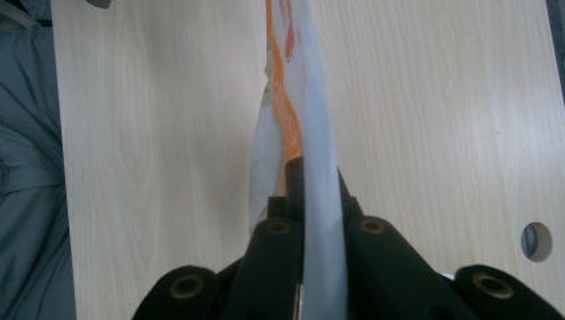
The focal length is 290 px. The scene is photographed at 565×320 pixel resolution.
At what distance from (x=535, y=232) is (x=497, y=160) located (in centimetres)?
9.9

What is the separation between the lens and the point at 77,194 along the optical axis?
0.264 m

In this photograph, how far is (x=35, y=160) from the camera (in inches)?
11.54

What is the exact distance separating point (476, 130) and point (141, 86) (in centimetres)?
38.1

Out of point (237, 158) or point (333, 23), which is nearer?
point (237, 158)

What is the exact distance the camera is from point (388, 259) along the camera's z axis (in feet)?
0.199

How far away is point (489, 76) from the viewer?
359mm

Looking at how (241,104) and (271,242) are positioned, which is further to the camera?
(241,104)

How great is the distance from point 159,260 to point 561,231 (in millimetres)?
472

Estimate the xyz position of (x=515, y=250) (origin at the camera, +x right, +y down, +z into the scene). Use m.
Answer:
(0.279, 0.107, 0.343)

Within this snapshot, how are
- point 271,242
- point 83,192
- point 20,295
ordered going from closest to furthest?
point 271,242, point 83,192, point 20,295

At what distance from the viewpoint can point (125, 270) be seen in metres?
0.266

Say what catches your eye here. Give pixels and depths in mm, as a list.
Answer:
- pouch [309, 114]: 86 mm

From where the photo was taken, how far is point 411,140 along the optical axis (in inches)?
13.03

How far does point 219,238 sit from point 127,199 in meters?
0.094

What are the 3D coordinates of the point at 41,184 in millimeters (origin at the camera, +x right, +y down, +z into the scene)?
(-244, 24, 292)

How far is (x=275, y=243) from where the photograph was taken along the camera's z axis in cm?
6.8

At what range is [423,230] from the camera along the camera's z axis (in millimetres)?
323
